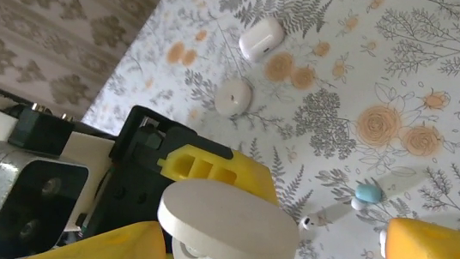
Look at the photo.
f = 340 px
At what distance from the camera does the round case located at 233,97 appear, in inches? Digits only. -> 15.9
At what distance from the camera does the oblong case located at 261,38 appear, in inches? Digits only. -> 16.4
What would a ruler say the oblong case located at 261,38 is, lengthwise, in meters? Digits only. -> 0.060
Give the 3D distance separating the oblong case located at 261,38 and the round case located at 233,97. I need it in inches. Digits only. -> 3.2
